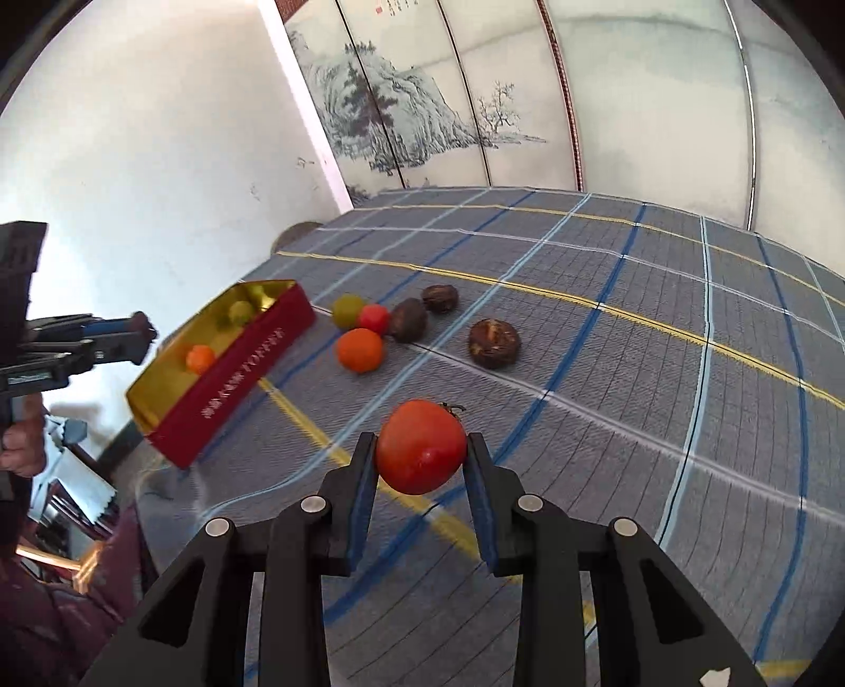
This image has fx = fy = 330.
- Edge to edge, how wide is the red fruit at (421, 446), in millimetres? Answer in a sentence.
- The breadth of the red fruit at (421, 446) is about 29 mm.
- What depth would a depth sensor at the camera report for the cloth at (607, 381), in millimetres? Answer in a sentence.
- The distance between the camera and the cloth at (607, 381) comes out to 195 mm.
